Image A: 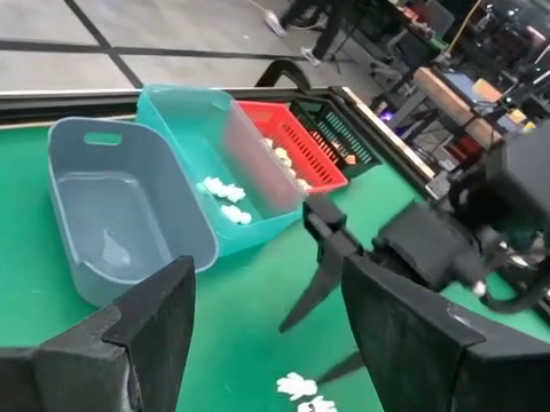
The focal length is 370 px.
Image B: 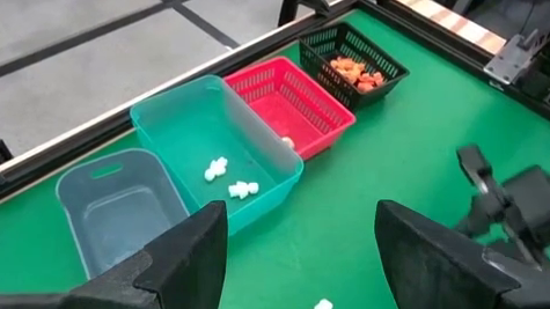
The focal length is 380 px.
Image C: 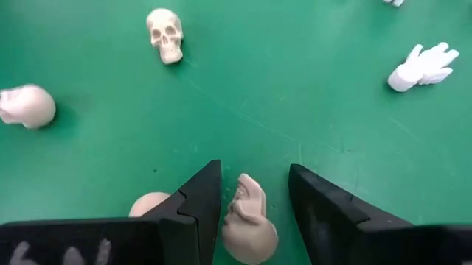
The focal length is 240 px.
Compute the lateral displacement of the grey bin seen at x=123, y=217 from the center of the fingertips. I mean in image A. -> 112 mm left
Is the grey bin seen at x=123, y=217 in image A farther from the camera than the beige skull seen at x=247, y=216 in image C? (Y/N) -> Y
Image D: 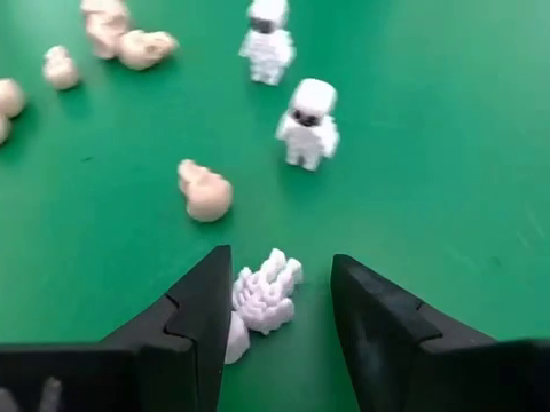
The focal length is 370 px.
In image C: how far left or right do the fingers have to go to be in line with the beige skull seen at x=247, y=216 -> 7 mm left
